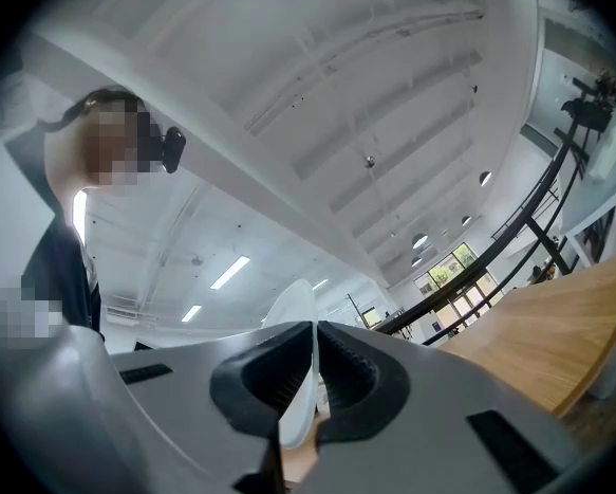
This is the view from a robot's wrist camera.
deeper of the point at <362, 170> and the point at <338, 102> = point at <362, 170>
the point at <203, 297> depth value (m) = 4.99
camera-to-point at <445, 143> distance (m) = 3.44
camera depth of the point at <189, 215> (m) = 2.48
